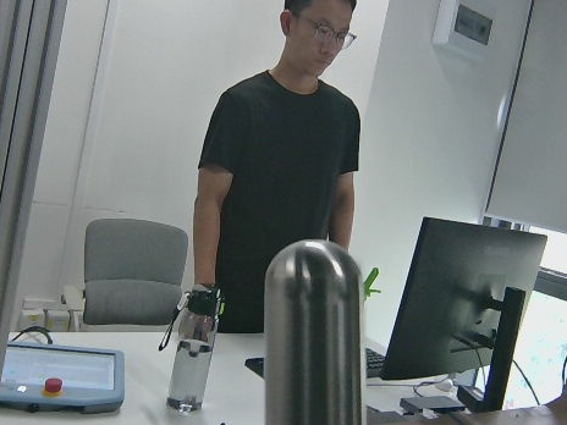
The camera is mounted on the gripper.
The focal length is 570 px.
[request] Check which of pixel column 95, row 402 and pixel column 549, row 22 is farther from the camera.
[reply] pixel column 549, row 22
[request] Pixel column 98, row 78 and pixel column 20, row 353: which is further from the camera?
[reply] pixel column 98, row 78
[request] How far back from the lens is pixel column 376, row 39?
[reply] about 8 ft
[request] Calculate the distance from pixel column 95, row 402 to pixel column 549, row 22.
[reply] about 9 ft
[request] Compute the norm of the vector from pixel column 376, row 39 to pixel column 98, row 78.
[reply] about 4 ft
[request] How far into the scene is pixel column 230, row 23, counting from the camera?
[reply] about 9 ft
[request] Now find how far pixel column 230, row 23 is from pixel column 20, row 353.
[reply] about 7 ft
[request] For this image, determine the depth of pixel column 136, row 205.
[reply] about 9 ft
